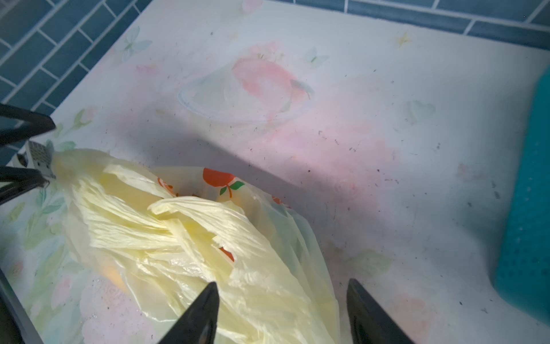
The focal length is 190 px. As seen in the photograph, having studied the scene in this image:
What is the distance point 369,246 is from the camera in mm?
243

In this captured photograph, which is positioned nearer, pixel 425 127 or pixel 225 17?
pixel 425 127

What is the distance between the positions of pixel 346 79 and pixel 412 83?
0.101 metres

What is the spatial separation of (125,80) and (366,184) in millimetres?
568

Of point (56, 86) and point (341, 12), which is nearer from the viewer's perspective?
point (341, 12)

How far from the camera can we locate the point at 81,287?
30.5cm

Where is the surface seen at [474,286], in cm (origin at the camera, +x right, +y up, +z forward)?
(21.3, -10.9, 21.0)

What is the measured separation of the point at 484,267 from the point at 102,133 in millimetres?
662

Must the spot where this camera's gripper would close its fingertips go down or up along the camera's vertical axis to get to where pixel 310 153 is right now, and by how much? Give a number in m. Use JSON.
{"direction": "up", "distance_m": 0.087}

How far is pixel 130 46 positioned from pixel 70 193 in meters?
0.498

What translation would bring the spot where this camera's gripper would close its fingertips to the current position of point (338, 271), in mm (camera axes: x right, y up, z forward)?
(75, -56, 146)

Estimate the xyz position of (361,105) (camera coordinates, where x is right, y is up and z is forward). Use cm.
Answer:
(13.1, 10.9, 31.0)

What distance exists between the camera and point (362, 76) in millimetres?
329

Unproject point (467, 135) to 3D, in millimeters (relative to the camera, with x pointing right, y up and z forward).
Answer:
(255, 56, 263)

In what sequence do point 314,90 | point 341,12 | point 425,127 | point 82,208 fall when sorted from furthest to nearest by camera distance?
point 341,12
point 314,90
point 425,127
point 82,208

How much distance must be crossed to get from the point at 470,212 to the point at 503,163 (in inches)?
3.05

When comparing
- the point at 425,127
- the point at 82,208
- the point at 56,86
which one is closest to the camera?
the point at 82,208

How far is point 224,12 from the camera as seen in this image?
1.541ft

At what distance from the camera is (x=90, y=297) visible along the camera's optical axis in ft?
0.973

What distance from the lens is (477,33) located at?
1.064 feet

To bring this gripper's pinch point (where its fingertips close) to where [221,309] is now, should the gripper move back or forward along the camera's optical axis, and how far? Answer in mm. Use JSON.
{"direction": "forward", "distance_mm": 68}

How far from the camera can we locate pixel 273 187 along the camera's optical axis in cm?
29.5

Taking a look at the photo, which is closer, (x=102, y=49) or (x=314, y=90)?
(x=314, y=90)

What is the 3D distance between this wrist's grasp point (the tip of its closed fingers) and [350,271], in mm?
177

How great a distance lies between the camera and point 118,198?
0.175 m

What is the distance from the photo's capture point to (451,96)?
0.939ft

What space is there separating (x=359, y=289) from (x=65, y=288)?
17.95 inches
